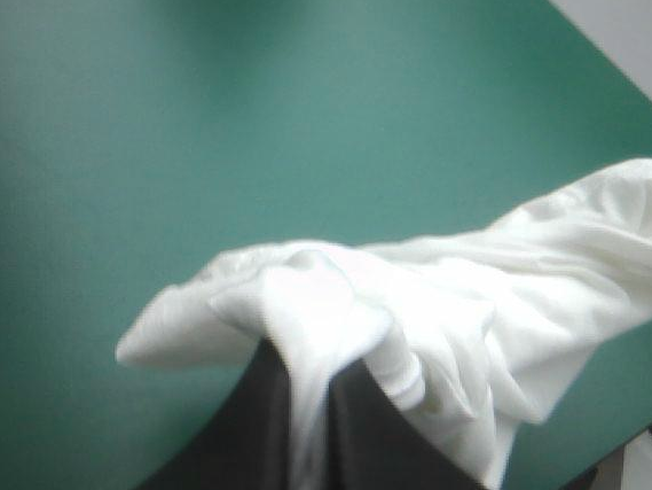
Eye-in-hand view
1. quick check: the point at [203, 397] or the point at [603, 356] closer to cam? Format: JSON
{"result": "point at [203, 397]"}
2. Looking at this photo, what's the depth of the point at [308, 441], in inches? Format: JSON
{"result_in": 3.9}
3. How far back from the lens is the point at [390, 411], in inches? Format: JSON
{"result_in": 3.4}
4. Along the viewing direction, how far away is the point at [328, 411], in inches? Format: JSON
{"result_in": 3.7}
